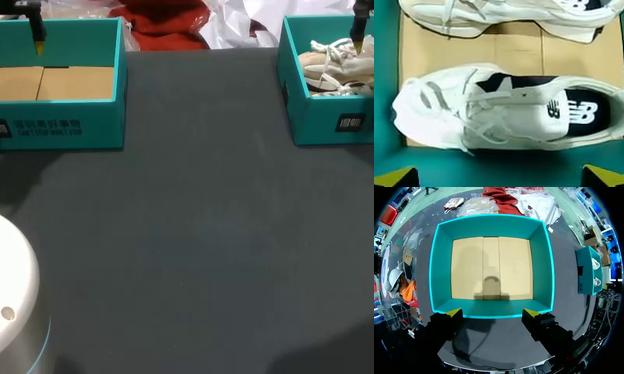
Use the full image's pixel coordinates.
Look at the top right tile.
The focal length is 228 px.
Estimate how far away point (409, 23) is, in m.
0.308
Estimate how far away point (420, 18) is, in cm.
26.8
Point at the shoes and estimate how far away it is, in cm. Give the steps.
Position in the image: (517, 111)
Edges: (516, 76), (516, 150)
Size in pixels = 150 - 76 = 74 px
Physical size: about 7.8 cm
Depth = focal length * physical size / size in pixels = 228 * 7.8 / 74 = 24.0 cm
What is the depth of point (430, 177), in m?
0.209
